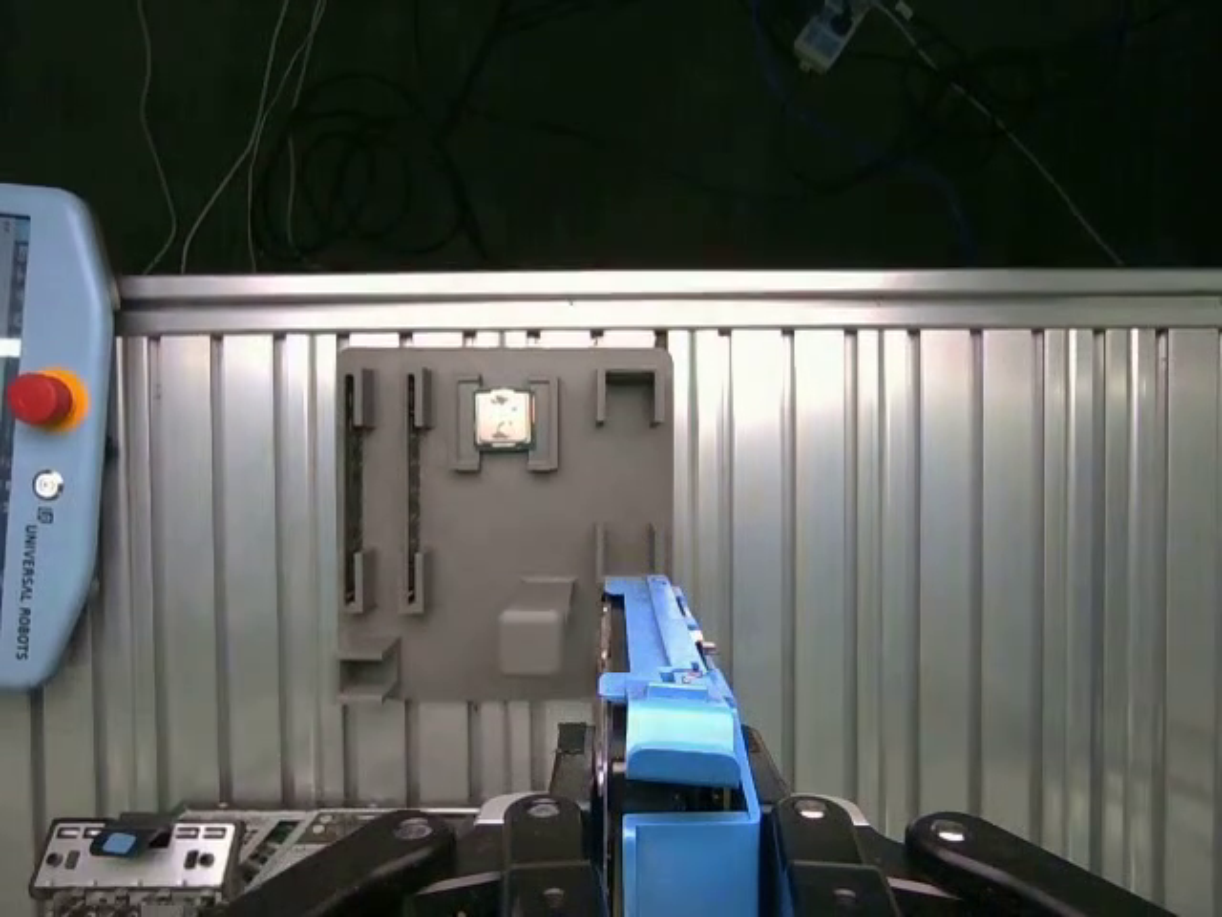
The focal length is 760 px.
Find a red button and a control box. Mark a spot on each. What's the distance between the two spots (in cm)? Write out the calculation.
Red button: pixel (41, 400), depth ≈ 41.5 cm
Control box: pixel (58, 287), depth ≈ 43.1 cm
Gap in the image plane ≈ 6.7 cm
Depth gap = 43.1 - 41.5 = 1.6 cm
Total distance = √(gap in the image plane² + depth gap²) = √(6.7² + 1.6²) = 6.9 cm
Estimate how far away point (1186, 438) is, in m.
0.478
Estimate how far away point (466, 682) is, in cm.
46.7
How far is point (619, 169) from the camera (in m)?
1.286
